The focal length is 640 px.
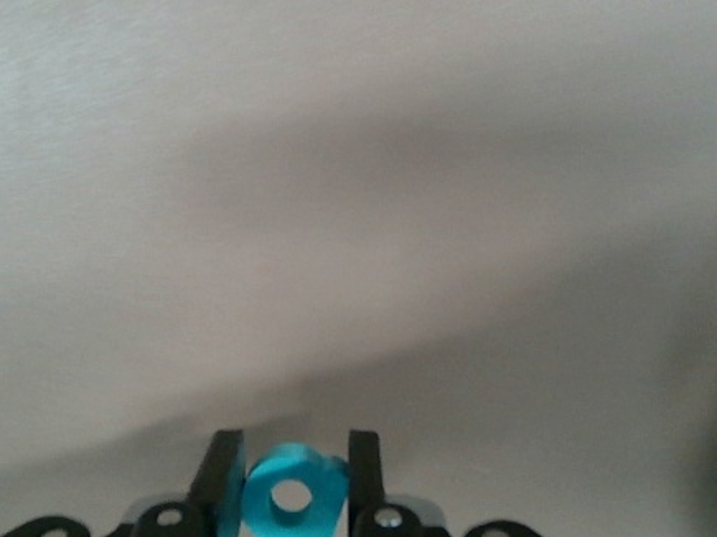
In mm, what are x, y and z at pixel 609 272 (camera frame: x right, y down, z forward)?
(73, 1, 189)

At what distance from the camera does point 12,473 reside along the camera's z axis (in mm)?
187

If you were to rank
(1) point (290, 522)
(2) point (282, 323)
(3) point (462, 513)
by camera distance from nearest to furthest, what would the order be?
(1) point (290, 522) → (2) point (282, 323) → (3) point (462, 513)

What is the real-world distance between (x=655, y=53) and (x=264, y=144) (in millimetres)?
110

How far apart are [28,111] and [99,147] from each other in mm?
20

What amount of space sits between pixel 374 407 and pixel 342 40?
105 mm

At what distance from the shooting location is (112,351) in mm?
181

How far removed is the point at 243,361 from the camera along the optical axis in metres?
0.18

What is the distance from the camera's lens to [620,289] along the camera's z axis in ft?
0.62

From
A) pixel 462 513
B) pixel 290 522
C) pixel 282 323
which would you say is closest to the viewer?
pixel 290 522

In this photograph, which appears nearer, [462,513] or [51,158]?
[51,158]

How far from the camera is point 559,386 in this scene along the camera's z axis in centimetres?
19.6

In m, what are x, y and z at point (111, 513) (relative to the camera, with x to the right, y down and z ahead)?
(-0.075, 0.074, 0.193)

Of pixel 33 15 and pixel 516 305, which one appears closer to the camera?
pixel 33 15

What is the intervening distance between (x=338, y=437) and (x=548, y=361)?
67 mm

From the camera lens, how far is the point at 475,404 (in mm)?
195

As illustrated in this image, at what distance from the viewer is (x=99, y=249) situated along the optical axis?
17.3 centimetres

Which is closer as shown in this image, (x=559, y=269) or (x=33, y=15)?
(x=33, y=15)

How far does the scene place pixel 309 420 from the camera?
19.1 centimetres

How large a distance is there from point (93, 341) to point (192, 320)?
0.03m

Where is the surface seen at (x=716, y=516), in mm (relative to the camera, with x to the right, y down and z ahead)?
(116, 80, 212)

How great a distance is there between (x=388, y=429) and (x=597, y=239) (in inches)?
3.27

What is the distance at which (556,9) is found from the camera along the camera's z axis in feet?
0.55
